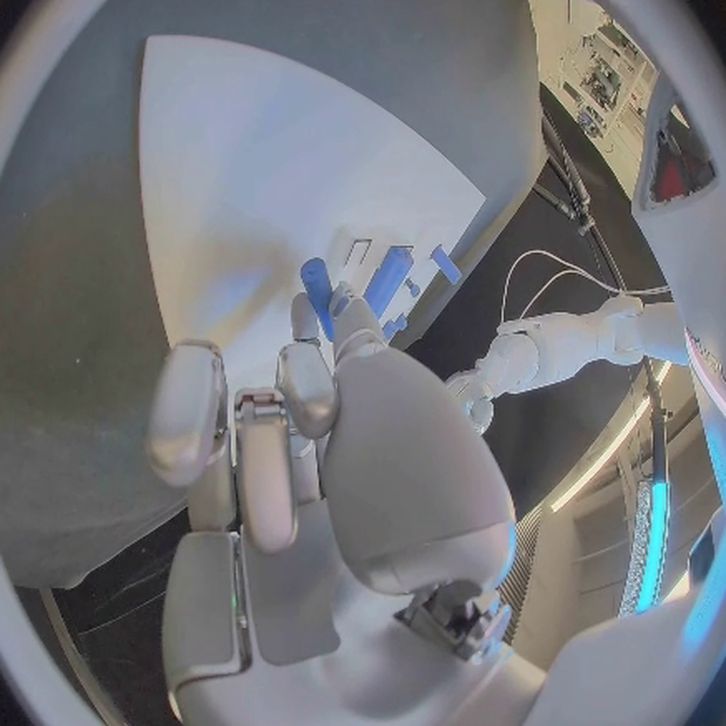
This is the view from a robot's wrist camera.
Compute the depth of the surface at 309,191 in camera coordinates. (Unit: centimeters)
10.2 centimeters.
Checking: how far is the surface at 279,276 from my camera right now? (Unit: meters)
0.130 meters.
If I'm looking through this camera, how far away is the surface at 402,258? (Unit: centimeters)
17.0 centimeters.
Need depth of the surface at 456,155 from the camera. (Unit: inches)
6.3 inches.
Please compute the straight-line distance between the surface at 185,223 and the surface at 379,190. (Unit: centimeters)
11.8 centimeters.
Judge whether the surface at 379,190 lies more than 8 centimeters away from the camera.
Yes.
